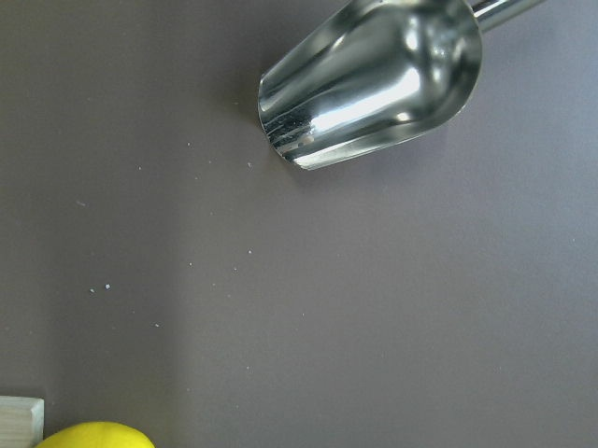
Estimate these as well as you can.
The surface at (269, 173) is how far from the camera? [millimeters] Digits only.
309
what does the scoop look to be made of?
It looks like shiny metal, probably stainless steel.
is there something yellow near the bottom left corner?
Yes, partly in view.
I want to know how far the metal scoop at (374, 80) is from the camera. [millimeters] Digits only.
264
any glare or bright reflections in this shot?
There are bright highlights on the shiny object at the top, while the rest of the frame is fairly dim.
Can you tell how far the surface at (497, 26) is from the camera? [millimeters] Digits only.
310
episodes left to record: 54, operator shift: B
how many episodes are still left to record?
There are 54 episodes left to record.
